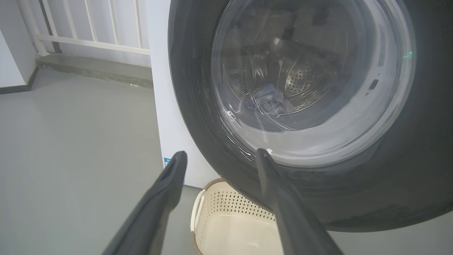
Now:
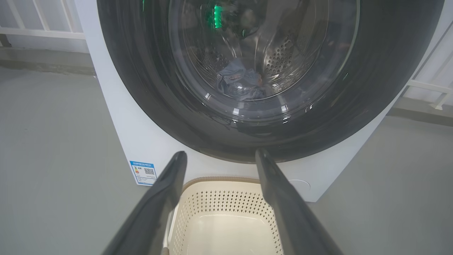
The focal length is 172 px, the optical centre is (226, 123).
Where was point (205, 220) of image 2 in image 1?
[222, 219]
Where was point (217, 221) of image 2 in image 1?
[233, 221]
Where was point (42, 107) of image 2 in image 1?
[87, 107]
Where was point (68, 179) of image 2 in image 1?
[106, 170]
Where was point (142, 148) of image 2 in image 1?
[177, 147]
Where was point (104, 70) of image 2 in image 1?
[159, 81]
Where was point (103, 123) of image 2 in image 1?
[137, 125]
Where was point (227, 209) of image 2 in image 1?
[243, 211]
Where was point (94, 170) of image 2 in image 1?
[128, 164]
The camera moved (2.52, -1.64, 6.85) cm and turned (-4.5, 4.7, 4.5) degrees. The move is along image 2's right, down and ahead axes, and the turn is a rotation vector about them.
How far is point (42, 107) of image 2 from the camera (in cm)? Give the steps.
Match in image 1: (87, 107)
Lens distortion: too large to triangulate
Depth by eye ≈ 72.0 cm
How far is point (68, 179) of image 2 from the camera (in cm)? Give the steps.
Match in image 1: (106, 170)
Lens distortion: too large to triangulate
Depth by eye ≈ 52.0 cm
